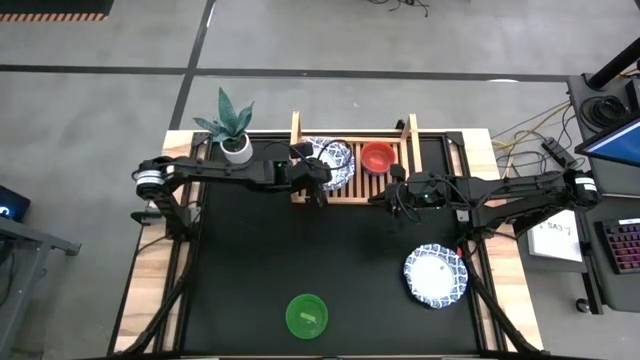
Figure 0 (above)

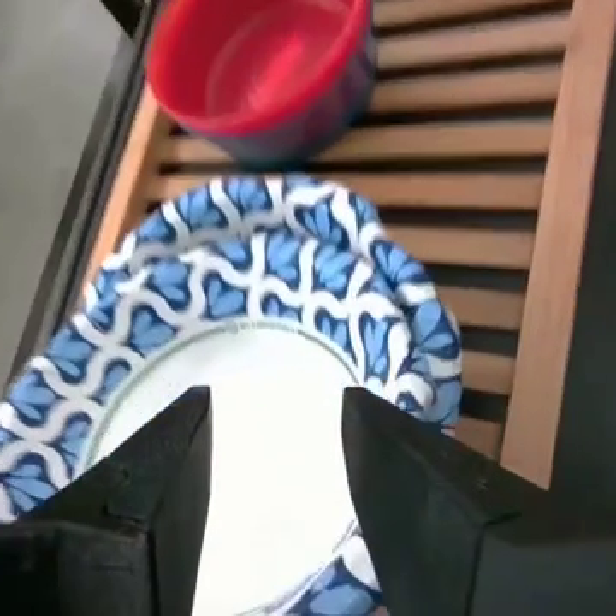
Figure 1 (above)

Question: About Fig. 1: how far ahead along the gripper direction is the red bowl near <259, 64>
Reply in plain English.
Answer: Moving straight along its axis, the tool tip reaches the level of the red bowl near <259, 64> after 24.8 centimeters.

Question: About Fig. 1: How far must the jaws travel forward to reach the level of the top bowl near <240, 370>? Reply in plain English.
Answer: Counting only the direction the gripper points, the top bowl near <240, 370> is ahead of the jaw tips by 13.4 centimeters.

